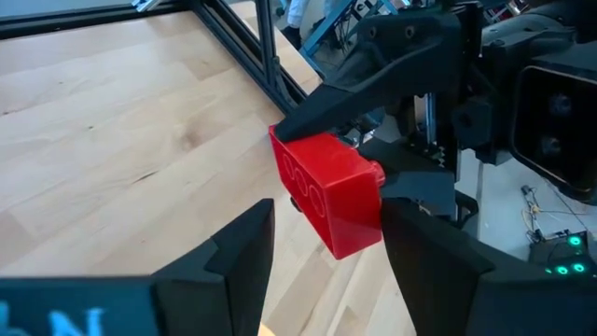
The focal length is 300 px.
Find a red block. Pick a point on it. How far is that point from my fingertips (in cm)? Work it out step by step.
Where the fingertips would meet: at (326, 217), depth ≈ 10.9 cm
Red block: at (332, 181), depth ≈ 10.2 cm
Ahead = object depth − fingertip depth = 10.2 − 10.9 = -0.7 cm
Right of the fingertips ≈ 0.1 cm
Down from the fingertips ≈ -1.3 cm
Distance = √(ahead² + right² + down²) = √((-0.7)² + 0.1² + (-1.3)²) = 1.5 cm
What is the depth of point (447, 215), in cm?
16.9
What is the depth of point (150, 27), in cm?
51.2
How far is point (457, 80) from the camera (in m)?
0.134
